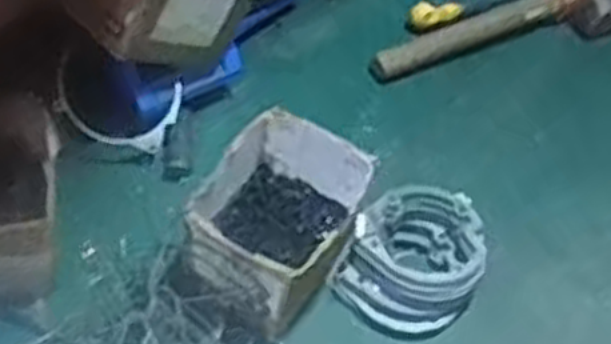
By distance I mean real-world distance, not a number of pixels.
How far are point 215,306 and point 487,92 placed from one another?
0.38m

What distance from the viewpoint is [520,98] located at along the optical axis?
1.06 m

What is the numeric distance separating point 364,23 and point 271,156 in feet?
0.82

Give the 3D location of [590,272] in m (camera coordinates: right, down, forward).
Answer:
(0.251, 0.091, 0.956)

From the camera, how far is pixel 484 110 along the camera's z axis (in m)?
1.04

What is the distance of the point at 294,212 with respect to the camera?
0.91 meters

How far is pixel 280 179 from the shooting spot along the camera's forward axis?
0.93 m

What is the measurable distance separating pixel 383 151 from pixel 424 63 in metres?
0.11

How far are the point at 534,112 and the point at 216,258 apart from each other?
1.287ft

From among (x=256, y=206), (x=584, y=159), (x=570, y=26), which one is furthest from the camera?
(x=570, y=26)

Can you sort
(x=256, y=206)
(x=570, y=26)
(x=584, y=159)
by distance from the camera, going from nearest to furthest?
(x=256, y=206), (x=584, y=159), (x=570, y=26)

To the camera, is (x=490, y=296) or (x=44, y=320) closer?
(x=44, y=320)

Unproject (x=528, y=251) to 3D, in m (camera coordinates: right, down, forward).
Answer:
(0.198, 0.072, 0.954)

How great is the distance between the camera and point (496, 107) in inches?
41.10

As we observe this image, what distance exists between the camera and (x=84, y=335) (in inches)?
32.43

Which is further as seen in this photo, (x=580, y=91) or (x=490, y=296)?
(x=580, y=91)

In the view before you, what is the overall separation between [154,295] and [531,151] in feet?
1.31

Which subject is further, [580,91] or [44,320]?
[580,91]

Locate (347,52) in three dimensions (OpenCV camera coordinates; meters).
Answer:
(0.042, -0.123, 1.085)

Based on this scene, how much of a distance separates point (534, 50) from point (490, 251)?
0.900 ft

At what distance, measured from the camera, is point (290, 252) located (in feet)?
2.89

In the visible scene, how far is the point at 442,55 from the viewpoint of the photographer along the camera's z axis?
1.07 m

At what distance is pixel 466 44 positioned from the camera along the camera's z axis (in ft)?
3.58
